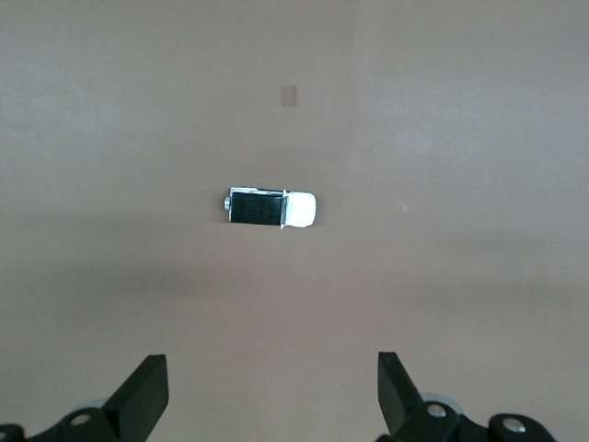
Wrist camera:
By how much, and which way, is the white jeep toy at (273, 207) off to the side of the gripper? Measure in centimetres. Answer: 2.3 centimetres left
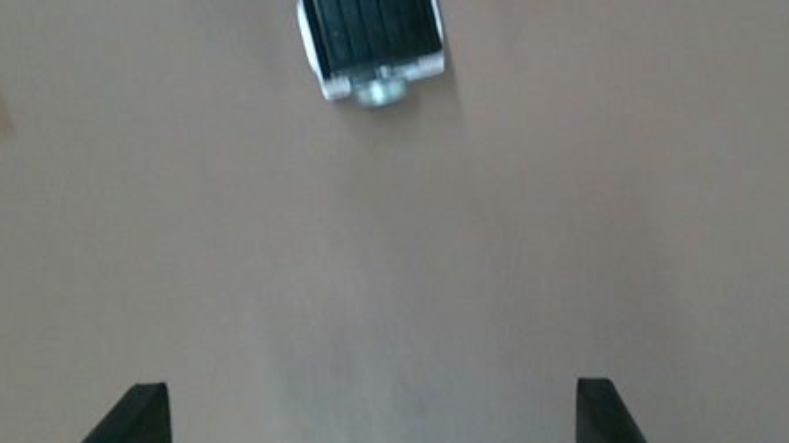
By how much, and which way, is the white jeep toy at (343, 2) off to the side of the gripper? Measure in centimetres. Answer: 1.8 centimetres left
